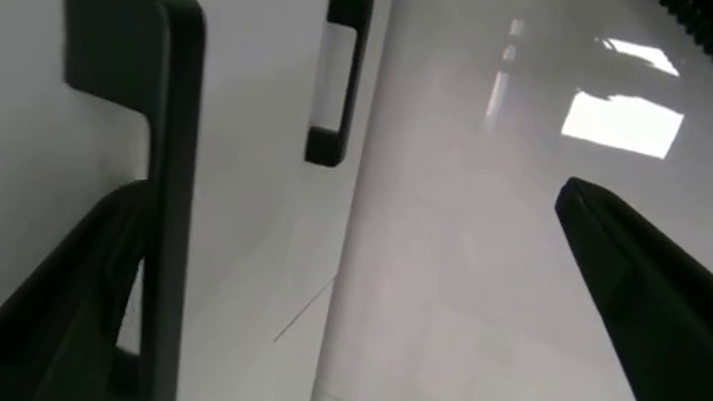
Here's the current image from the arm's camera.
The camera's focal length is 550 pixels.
| depth at the spot at pixel (x=573, y=145) | 18 inches |
| the spot at pixel (x=438, y=152) to the spot at pixel (x=242, y=185) dist | 11 inches |
| foreground pick, the spot at pixel (x=47, y=60) vs the spot at pixel (x=492, y=368) | the spot at pixel (x=47, y=60) |
| depth at the spot at pixel (x=242, y=185) | 9 inches |
| distance from the spot at pixel (x=593, y=30) to the spot at pixel (x=712, y=202) | 6 inches |
| distance camera to the spot at pixel (x=438, y=152) | 19 inches |
| depth reading for the spot at pixel (x=593, y=30) | 17 inches |
| the spot at pixel (x=492, y=368) → the spot at pixel (x=47, y=60) length | 20 inches |
